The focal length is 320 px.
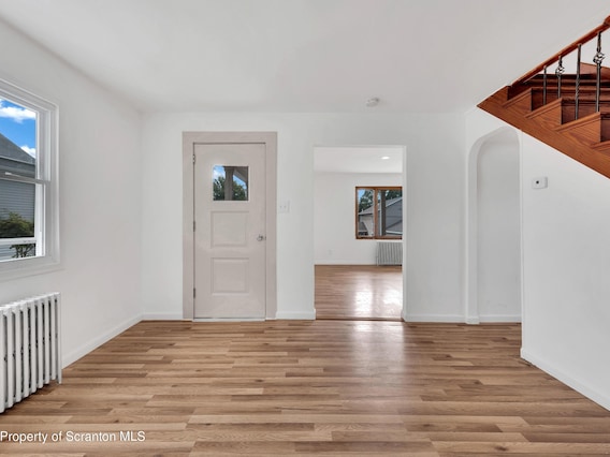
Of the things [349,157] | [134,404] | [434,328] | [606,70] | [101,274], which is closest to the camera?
[134,404]

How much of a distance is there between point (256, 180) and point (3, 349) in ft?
8.72

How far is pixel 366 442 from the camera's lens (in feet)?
5.62

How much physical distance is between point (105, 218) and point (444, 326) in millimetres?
3802

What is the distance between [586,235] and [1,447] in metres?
3.75

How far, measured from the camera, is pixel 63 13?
1.95m

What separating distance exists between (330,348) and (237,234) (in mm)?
1732

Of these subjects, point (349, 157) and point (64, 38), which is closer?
point (64, 38)

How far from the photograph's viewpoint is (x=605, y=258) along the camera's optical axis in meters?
2.11

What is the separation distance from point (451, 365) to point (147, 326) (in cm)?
314

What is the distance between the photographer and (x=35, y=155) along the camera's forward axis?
7.91 feet

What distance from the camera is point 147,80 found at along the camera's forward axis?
2.92m

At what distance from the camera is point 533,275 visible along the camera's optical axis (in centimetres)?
273

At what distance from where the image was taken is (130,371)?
8.22 ft

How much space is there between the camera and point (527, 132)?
2.49 meters

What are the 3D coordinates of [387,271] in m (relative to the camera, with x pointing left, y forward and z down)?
(-2.00, 7.83, 1.06)

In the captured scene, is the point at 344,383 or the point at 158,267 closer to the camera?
the point at 344,383

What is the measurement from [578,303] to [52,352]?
375 centimetres

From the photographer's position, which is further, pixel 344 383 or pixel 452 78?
pixel 452 78

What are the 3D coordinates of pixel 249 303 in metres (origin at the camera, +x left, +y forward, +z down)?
(0.68, 3.88, 0.91)

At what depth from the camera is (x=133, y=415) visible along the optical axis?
192 cm

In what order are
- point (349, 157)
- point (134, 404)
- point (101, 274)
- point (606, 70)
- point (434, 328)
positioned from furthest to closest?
point (349, 157)
point (434, 328)
point (101, 274)
point (606, 70)
point (134, 404)

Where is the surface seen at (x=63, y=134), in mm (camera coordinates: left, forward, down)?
(1980, 2593, -771)
